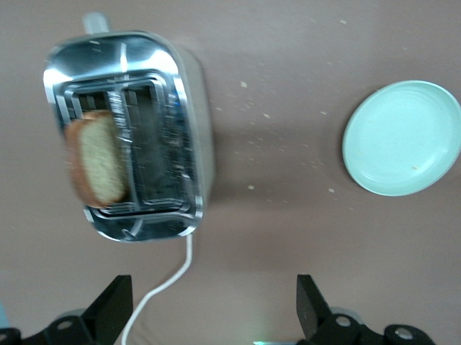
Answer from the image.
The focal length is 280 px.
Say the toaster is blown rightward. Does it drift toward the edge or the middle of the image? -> The middle
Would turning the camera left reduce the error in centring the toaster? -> Yes
